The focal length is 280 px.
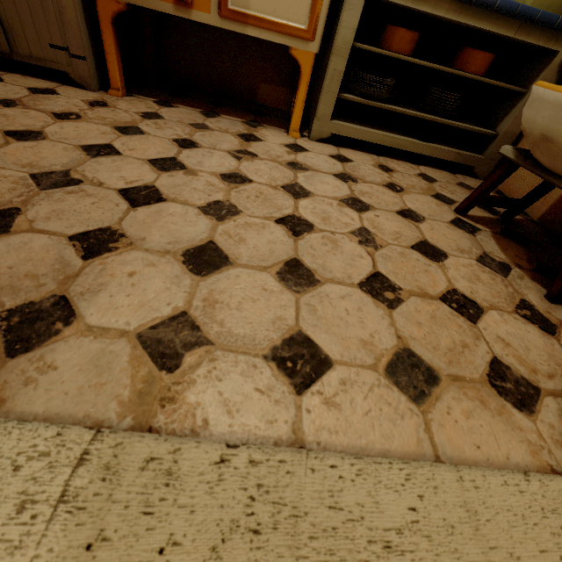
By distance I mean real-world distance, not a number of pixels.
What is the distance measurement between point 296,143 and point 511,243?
1.26 m

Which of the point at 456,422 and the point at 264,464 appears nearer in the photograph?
the point at 264,464

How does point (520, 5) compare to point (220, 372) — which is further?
point (520, 5)

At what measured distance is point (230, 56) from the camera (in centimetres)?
204

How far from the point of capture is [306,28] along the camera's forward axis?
1.45 metres

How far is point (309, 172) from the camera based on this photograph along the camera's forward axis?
4.75 ft

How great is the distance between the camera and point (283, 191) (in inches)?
48.6

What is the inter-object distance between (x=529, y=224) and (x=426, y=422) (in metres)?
1.54

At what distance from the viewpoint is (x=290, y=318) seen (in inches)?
28.8

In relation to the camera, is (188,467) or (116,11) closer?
(188,467)

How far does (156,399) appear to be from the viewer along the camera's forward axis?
53 centimetres

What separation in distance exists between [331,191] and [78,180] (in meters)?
1.01

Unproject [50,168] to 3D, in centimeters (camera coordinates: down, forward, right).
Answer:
(-40, 100, -82)

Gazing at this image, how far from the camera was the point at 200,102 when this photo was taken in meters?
1.95

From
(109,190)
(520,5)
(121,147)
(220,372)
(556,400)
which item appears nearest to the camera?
(220,372)

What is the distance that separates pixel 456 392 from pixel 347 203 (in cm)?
88

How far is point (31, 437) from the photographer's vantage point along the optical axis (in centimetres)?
43

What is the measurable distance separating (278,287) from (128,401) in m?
0.45

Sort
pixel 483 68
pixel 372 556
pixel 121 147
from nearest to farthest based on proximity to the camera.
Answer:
pixel 372 556 < pixel 121 147 < pixel 483 68

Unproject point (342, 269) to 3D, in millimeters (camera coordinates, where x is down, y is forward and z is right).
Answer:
(-39, 925, 204)

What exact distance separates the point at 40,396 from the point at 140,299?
0.26 meters

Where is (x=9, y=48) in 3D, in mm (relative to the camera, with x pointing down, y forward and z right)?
(-1254, 1518, -1468)

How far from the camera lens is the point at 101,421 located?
48 centimetres
